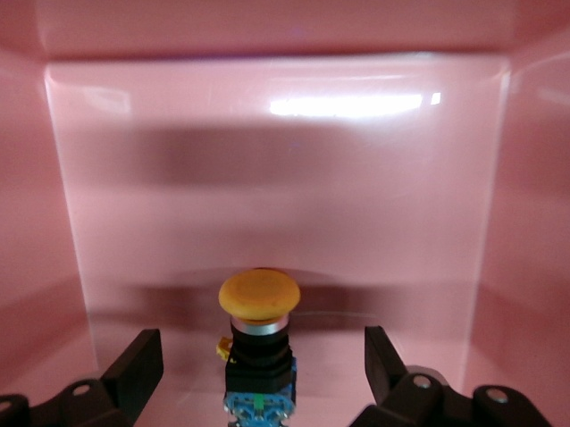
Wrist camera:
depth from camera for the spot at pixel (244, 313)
16.2 cm
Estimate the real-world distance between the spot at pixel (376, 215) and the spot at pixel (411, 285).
4.4 cm
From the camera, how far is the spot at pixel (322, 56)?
15.1 cm
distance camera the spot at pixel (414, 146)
16.5 cm
